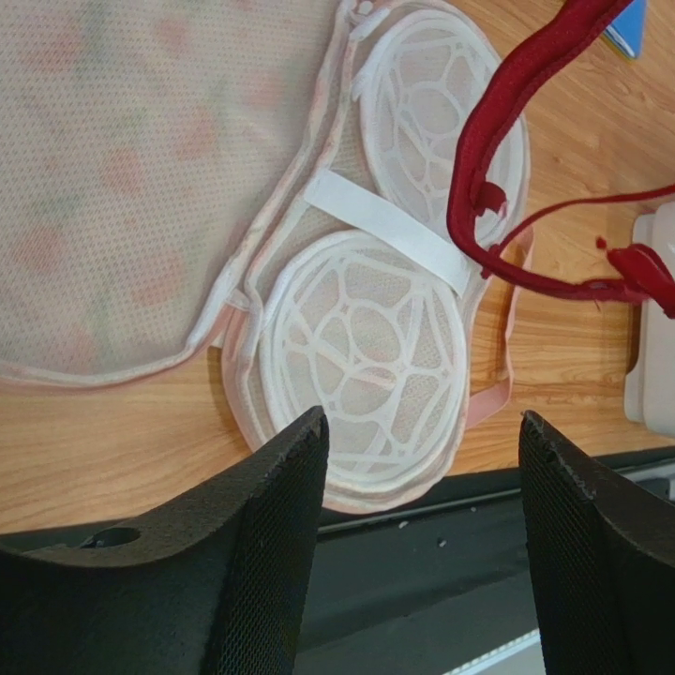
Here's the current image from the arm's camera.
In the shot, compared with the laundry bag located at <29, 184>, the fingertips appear lower.
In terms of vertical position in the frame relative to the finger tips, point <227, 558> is further down.
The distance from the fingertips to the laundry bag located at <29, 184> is 20.9 cm.
